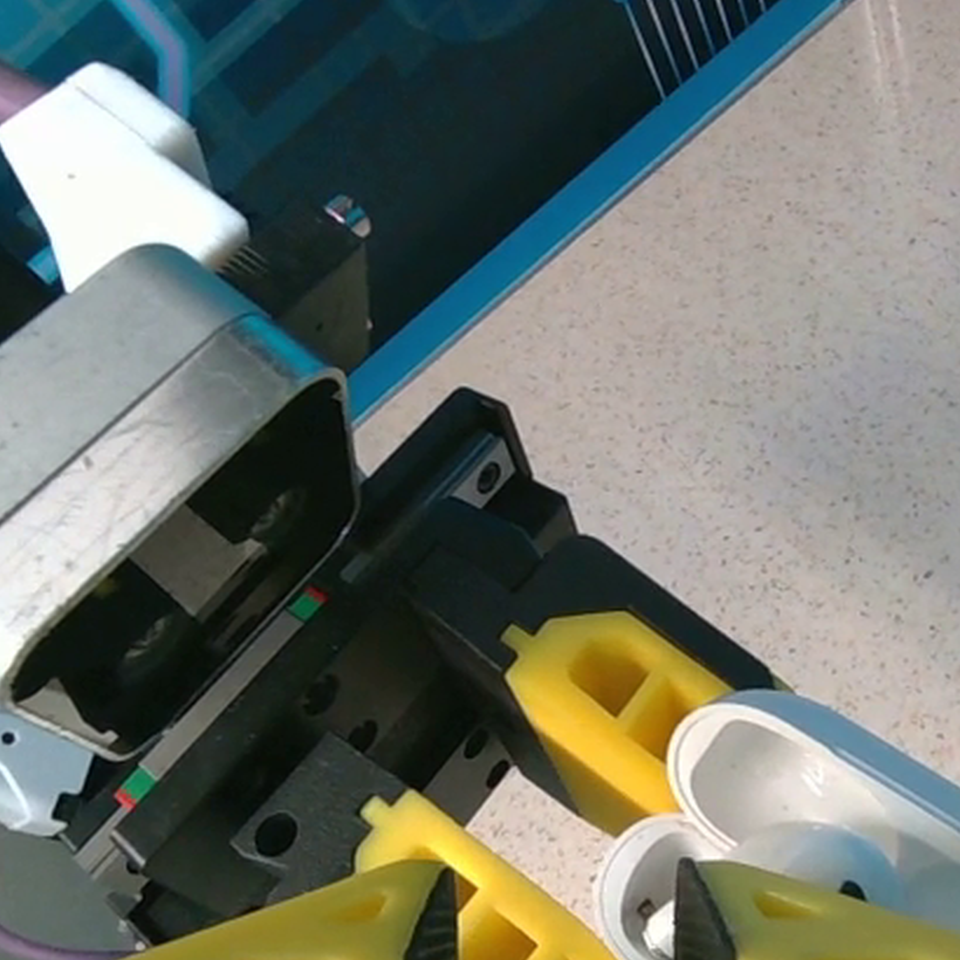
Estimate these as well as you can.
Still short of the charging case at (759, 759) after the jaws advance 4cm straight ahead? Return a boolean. False
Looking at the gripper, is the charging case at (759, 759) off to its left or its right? right
